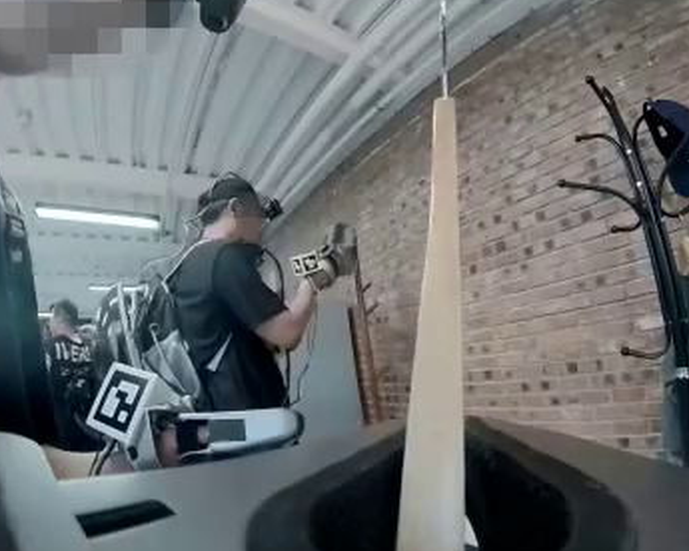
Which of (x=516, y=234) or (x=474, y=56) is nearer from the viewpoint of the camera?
(x=516, y=234)

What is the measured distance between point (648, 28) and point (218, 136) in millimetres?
2862

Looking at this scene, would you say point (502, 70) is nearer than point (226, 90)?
Yes

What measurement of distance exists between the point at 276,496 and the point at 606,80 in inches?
53.34

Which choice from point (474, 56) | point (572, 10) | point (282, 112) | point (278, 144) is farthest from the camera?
point (278, 144)

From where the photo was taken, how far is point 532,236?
38.74 inches

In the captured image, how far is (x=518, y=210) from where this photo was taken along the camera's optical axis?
1037 mm

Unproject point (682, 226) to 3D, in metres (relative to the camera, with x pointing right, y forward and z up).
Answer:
(0.973, 0.518, 0.152)

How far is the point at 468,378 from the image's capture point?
1.240 meters

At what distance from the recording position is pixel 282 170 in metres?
2.364

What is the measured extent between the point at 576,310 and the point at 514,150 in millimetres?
707

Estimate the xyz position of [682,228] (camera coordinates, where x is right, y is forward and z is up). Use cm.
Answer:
(97.3, 51.8, 14.6)

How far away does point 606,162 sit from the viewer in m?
0.726

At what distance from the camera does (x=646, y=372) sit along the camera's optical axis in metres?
0.606

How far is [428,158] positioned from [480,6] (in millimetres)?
800

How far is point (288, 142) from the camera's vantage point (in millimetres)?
2030

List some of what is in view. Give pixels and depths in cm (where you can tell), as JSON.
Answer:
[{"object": "black coat rack", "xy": [664, 264], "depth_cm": 41.8}, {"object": "dark cap", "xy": [676, 144]}, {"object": "hanger", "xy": [432, 362]}]

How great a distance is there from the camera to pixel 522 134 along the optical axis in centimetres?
101.6
